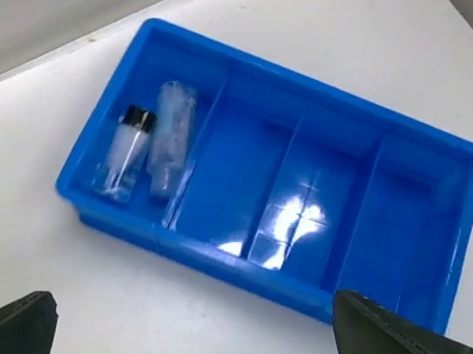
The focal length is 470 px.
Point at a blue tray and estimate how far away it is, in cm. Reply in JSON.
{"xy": [315, 193], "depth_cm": 48.5}
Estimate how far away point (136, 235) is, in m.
0.430
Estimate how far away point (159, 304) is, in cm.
44.7
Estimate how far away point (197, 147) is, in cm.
44.8
